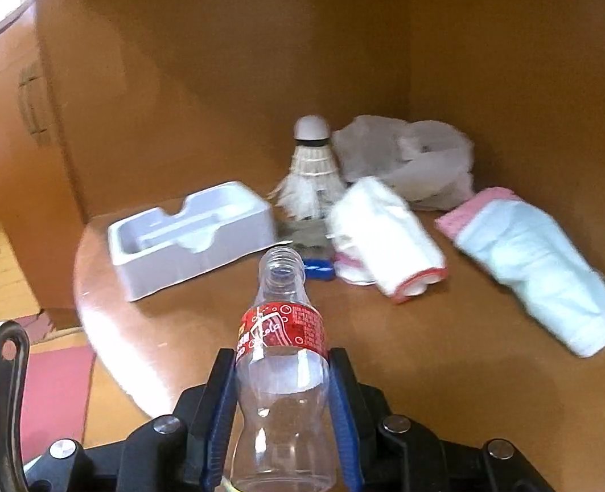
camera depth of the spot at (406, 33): 33cm
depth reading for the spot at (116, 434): 57cm
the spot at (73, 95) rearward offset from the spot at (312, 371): 17cm
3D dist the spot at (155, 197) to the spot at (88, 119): 11cm
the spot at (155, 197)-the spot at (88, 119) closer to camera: the spot at (88, 119)
